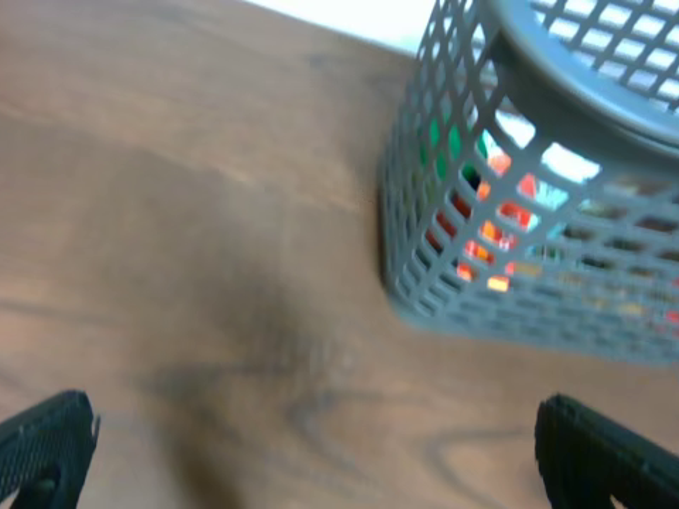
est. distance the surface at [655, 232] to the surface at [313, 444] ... 26.2 centimeters.
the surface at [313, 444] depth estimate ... 34.2 centimeters.
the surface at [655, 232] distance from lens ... 26.8 centimeters.
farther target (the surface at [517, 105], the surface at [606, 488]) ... The surface at [517, 105].
